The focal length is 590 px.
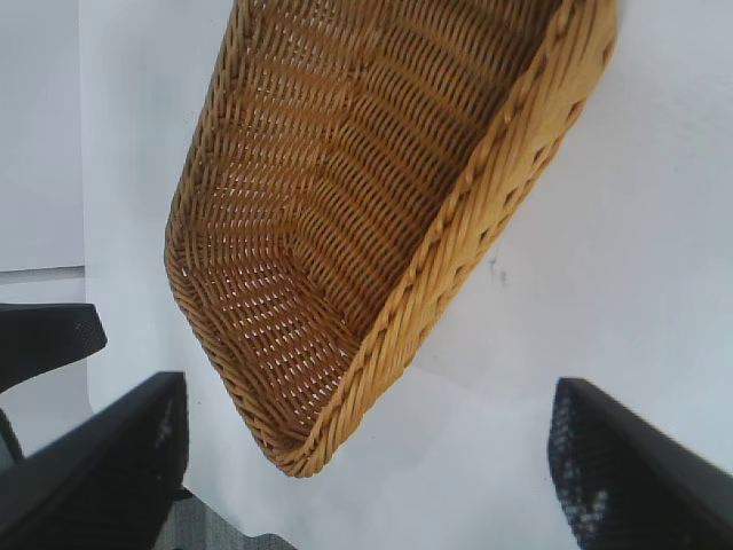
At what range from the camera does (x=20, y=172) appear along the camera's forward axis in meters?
0.64

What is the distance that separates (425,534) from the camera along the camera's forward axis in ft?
1.10

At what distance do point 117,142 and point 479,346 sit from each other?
0.46 metres

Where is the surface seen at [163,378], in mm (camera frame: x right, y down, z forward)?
(-39, 22, 111)

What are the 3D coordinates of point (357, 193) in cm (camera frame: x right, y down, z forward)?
(-0.8, -4.2, 35.9)

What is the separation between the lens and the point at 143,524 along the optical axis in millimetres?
101

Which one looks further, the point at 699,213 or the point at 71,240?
the point at 71,240

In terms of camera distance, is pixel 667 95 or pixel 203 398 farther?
pixel 203 398

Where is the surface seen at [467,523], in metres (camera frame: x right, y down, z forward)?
(0.052, 0.139, 0.315)

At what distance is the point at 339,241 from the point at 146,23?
0.33 meters

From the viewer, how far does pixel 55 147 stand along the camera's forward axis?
65.8 cm

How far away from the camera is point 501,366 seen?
0.976 feet

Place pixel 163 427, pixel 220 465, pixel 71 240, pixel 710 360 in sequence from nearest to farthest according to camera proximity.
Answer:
1. pixel 163 427
2. pixel 710 360
3. pixel 220 465
4. pixel 71 240

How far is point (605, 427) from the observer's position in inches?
3.88

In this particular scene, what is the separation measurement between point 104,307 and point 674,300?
0.56m

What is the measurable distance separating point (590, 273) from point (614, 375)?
0.05 m

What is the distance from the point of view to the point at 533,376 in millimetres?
286

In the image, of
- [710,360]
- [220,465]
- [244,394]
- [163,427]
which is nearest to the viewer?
[163,427]

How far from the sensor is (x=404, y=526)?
347 millimetres

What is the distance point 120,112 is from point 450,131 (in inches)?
16.00

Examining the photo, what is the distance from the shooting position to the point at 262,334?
1.164 feet

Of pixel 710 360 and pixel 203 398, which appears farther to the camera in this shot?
pixel 203 398

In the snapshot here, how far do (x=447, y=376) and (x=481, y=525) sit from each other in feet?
0.25
